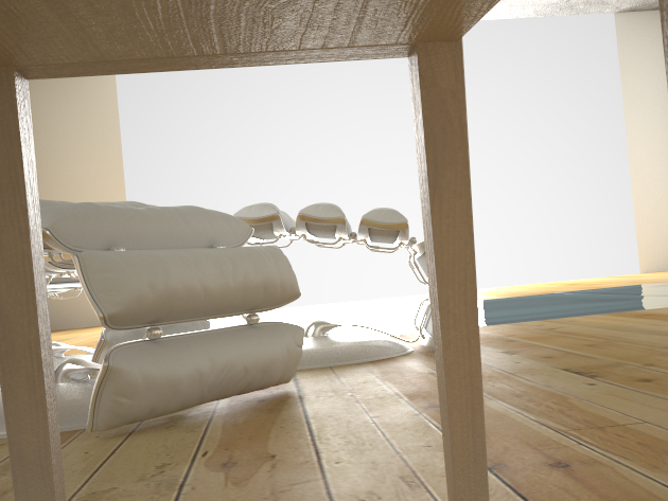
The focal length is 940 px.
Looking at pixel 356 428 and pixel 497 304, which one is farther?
pixel 497 304

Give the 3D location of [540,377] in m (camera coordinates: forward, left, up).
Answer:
(1.74, -0.39, -0.24)

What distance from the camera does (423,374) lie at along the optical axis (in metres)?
1.99

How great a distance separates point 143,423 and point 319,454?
569 mm

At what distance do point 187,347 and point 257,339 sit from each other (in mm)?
194

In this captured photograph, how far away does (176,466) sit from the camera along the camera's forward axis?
122cm

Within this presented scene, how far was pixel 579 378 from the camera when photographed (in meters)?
1.67

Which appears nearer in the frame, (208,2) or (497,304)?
(208,2)

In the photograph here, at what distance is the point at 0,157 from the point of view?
669 mm

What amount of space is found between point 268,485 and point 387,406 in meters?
0.55

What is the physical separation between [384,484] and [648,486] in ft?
0.89

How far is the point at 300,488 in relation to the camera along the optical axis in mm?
1010

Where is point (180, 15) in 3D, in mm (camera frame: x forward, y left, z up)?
(575, 92, 142)

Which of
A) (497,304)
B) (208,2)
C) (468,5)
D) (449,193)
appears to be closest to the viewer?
(208,2)

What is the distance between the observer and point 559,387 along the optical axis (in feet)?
5.19

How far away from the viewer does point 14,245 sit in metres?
0.68

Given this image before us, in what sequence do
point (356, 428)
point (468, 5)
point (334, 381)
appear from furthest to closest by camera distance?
point (334, 381), point (356, 428), point (468, 5)

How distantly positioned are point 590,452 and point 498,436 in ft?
0.56

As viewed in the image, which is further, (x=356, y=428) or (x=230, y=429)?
(x=230, y=429)

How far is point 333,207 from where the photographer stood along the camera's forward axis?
240cm

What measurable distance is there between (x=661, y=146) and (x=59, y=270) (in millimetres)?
7194

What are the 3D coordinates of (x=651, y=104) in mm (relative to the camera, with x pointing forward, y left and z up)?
(8604, -2966, 1368)

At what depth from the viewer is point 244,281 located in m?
1.78
